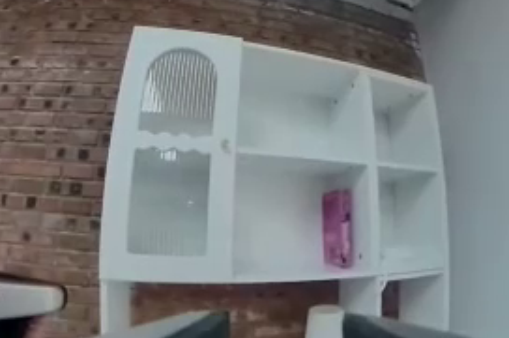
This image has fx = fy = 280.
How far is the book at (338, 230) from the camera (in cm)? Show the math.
Real span ≈ 24.1 cm
Edges: (338, 189), (338, 267)
Span in pixels = 267 - 189 = 78 px
Distance from the camera = focal length · real span / span in pixels = 280 · 24.1 / 78 = 86.5 cm
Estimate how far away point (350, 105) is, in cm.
91.0
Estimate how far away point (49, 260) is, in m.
0.722
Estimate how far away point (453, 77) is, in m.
1.157
